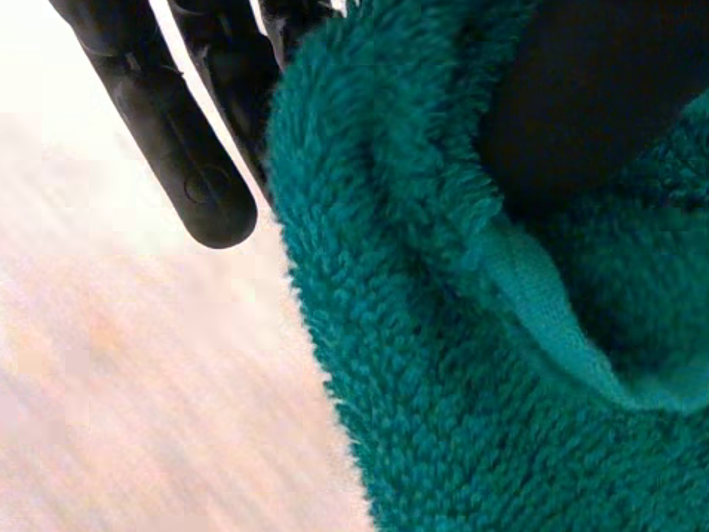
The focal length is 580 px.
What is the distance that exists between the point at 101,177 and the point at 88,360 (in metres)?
0.164

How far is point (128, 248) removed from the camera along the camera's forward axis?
1.709 ft

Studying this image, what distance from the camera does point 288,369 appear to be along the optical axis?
514mm

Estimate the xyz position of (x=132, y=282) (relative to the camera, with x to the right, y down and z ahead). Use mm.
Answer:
(-193, 14, 516)

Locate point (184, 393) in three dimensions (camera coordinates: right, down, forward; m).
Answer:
(-0.143, 0.107, 0.502)

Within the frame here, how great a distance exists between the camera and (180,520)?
0.484 m

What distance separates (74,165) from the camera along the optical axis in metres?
0.531

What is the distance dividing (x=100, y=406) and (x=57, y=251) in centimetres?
14.0

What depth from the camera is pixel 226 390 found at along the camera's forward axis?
50.6cm

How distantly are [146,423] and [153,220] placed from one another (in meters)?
0.175

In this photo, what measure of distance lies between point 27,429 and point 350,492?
0.269 m

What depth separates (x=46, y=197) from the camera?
20.58 inches

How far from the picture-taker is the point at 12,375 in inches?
19.38

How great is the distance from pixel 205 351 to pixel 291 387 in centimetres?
8.0

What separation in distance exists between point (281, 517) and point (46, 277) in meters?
0.285

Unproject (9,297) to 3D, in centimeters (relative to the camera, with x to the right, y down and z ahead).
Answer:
(-29.3, 2.6, 50.4)

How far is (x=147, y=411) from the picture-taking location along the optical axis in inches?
19.57

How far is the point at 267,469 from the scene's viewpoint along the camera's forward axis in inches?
19.58
